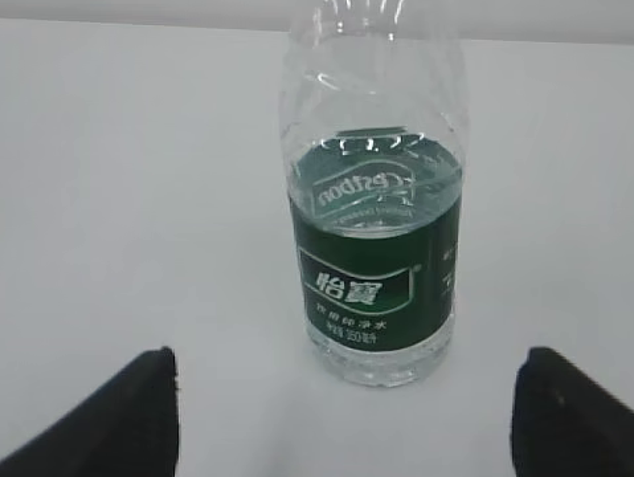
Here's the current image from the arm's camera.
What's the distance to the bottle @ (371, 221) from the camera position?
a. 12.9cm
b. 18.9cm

b

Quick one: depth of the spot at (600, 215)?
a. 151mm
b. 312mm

b

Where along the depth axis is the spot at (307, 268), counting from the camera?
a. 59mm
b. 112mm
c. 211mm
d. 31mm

c

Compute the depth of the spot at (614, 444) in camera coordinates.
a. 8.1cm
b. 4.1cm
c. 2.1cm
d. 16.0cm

a

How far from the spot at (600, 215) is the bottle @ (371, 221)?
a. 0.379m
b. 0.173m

b

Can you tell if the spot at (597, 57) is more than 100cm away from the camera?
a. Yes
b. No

b

